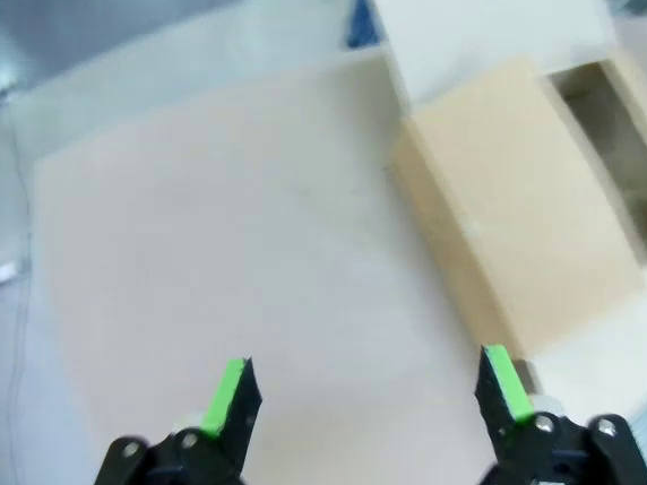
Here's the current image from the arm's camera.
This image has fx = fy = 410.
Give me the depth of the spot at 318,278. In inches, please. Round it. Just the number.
18
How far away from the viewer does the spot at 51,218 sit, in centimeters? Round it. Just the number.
40
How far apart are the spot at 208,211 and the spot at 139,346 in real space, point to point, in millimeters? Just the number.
166
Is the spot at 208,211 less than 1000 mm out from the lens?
Yes
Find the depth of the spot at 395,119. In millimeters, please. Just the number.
554
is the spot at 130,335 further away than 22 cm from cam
Yes
